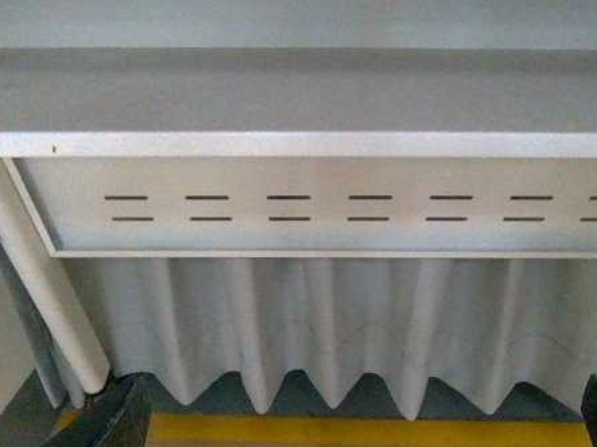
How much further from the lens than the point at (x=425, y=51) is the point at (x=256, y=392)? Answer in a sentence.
My estimate is 16.8 cm.
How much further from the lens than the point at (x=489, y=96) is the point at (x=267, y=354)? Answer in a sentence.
My estimate is 28.2 cm.
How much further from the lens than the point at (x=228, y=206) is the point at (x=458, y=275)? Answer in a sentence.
My estimate is 15.1 cm.
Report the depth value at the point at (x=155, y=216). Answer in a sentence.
It's roughly 57.4 cm from the lens.
